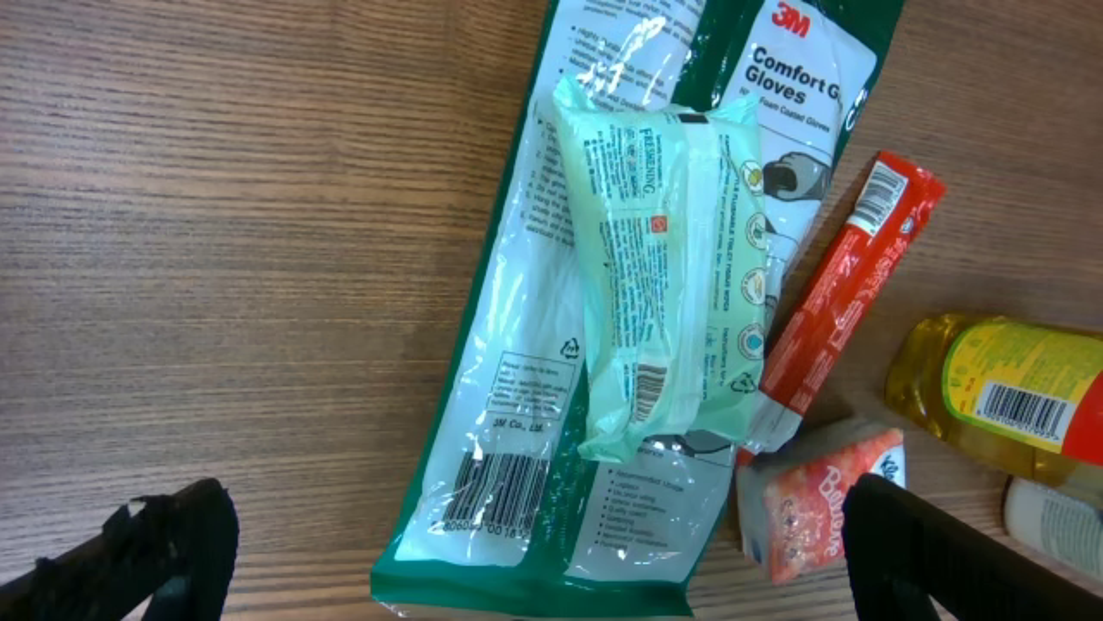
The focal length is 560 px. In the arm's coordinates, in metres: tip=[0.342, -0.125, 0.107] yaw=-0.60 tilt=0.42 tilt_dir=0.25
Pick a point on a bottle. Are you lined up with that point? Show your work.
Bottle: at (993, 382)
Where the gripper would land: (466, 366)
Gap right in the picture: about 0.213 m
Gap up in the picture: about -0.013 m
Picture right, in the arm's axes = (cos(yaw), sin(yaw)) = (cos(-0.60), sin(-0.60)) = (0.825, -0.565)
Picture up, in the arm's axes = (-sin(yaw), cos(yaw)) = (0.565, 0.825)
Move = gap right * picture right + gap up * picture up = 0.213 * (0.825, -0.565) + (-0.013) * (0.565, 0.825) = (0.168, -0.131) m
Goal = tip + move = (0.342, -0.125) + (0.168, -0.131) = (0.510, -0.256) m
Length of the move = sqrt(0.168^2 + (-0.131)^2) = 0.213 m
Lined up (within 0.02 m)? 0.213 >= 0.02, so no
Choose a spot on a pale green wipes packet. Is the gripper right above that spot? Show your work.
Pale green wipes packet: at (660, 166)
Where the gripper would land: (466, 366)
Gap right in the picture: about 0.059 m
Gap up in the picture: about 0.067 m
Picture right, in the arm's axes = (cos(yaw), sin(yaw)) = (cos(-0.60), sin(-0.60)) = (0.825, -0.565)
Picture up, in the arm's axes = (-sin(yaw), cos(yaw)) = (0.565, 0.825)
Move = gap right * picture right + gap up * picture up = 0.059 * (0.825, -0.565) + 0.067 * (0.565, 0.825) = (0.087, 0.022) m
Goal = tip + move = (0.342, -0.125) + (0.087, 0.022) = (0.429, -0.103) m
Length of the move = sqrt(0.087^2 + 0.022^2) = 0.090 m
Lined up (within 0.02 m)? 0.090 >= 0.02, so no
